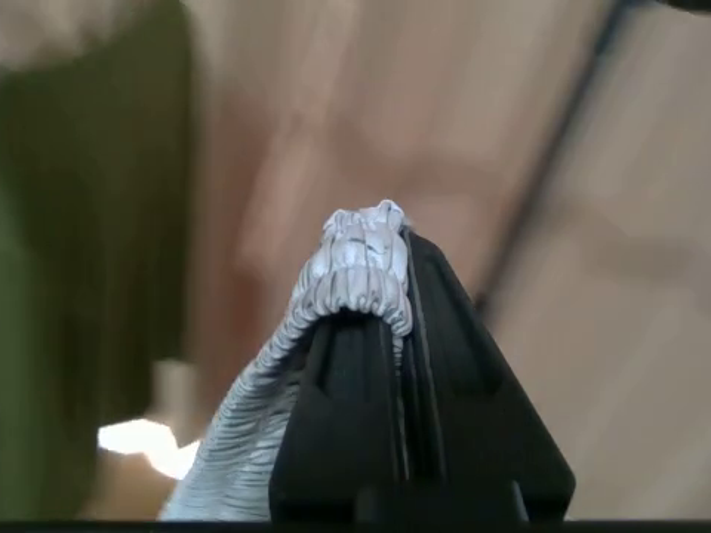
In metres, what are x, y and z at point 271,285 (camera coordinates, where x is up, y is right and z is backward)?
(-0.033, -0.147, -0.853)

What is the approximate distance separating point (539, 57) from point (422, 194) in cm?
24.1

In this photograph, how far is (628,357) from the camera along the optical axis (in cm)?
85.4

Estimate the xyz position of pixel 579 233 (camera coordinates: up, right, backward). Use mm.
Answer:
(51, 347, -740)

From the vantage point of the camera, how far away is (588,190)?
2.304ft

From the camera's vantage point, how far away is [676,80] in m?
0.613

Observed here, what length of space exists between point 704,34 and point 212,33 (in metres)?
0.620

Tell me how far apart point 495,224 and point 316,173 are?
28.7cm

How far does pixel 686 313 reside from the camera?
2.614ft

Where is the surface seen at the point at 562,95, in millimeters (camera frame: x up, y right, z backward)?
(227, 274, -635)

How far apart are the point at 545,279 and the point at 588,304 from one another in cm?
9.2

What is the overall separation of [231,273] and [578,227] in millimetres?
572

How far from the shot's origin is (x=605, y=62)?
23.96 inches

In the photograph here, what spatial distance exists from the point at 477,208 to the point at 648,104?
0.847 feet

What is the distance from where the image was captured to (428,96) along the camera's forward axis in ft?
2.155

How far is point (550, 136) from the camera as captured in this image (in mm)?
665

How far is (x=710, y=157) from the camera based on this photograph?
661 mm

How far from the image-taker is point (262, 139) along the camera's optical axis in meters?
0.713
